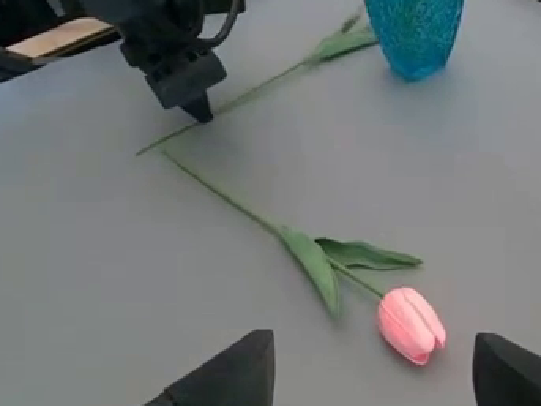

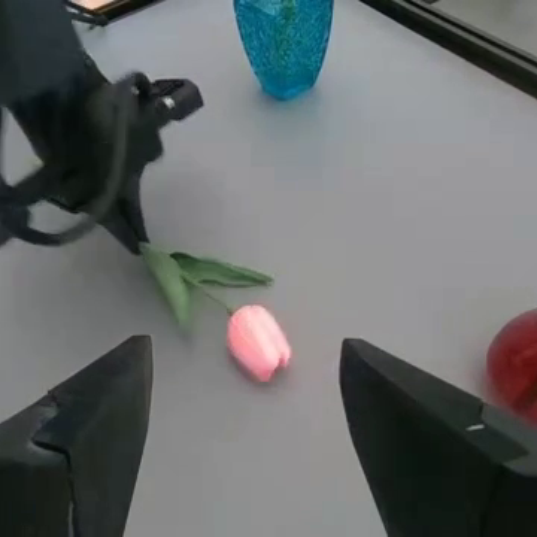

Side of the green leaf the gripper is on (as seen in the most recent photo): right
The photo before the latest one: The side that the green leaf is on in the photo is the right.
